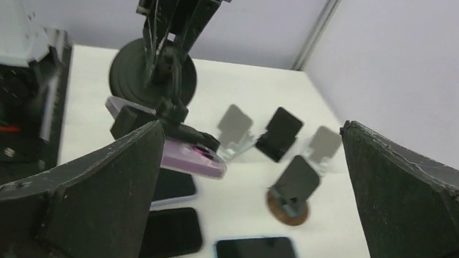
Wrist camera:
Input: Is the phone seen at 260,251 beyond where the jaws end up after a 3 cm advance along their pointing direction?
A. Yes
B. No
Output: A. Yes
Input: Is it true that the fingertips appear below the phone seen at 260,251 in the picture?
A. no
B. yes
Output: A. no
